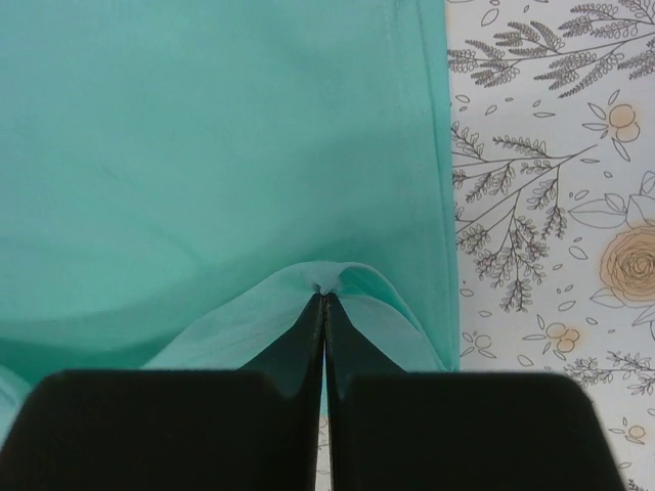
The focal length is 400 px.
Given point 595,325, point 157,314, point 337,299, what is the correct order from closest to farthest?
point 337,299 → point 595,325 → point 157,314

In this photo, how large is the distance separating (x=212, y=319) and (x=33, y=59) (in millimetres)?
175

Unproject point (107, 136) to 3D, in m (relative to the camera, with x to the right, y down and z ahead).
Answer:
(-0.123, -0.063, 0.222)

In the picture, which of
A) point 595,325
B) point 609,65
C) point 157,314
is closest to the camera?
point 609,65

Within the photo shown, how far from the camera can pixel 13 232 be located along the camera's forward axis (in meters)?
0.247

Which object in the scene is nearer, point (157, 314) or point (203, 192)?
point (203, 192)

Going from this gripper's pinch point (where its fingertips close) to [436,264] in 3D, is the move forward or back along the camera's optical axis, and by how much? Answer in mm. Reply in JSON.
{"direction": "forward", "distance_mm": 59}

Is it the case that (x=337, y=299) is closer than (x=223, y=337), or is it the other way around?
(x=337, y=299)

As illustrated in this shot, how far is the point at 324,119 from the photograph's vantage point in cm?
20.2

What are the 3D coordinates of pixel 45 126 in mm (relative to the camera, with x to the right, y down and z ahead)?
(-161, -71, 227)

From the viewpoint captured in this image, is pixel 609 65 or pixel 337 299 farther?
pixel 609 65

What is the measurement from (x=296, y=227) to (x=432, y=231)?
71mm

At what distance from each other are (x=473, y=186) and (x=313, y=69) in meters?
0.098

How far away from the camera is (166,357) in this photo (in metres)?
0.244

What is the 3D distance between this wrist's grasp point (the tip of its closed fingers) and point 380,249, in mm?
72

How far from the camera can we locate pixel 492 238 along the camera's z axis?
0.202 meters

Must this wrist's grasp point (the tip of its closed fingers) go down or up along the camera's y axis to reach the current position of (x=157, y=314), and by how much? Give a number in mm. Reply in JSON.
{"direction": "down", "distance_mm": 20}

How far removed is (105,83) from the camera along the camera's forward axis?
21.5 centimetres

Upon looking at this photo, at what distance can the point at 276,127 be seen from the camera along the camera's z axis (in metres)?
0.206

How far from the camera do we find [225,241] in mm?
225

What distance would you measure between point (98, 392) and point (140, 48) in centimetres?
22.5

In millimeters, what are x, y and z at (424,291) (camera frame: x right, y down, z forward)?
(51, 22, 212)

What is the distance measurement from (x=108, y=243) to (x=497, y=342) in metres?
0.228

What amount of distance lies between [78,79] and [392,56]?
169 millimetres

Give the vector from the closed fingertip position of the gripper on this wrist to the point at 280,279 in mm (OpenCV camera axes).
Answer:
(-24, -3, 70)

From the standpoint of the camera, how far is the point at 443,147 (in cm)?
19.6

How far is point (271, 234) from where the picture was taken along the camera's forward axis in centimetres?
22.0
